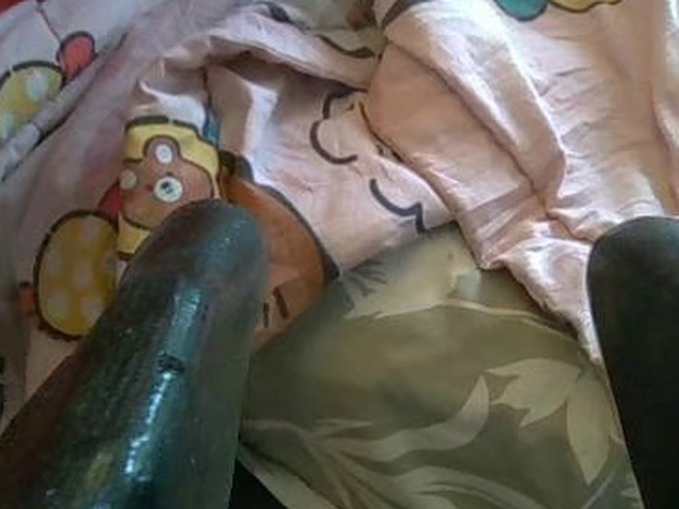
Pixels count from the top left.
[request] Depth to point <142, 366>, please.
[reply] It's 6.5 centimetres away.
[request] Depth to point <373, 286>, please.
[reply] It's 40.4 centimetres away.
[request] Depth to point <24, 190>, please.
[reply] It's 41.3 centimetres away.
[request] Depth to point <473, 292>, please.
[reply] It's 39.8 centimetres away.
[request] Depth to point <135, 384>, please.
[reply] It's 6.4 centimetres away.
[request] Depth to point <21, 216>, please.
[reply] It's 40.9 centimetres away.
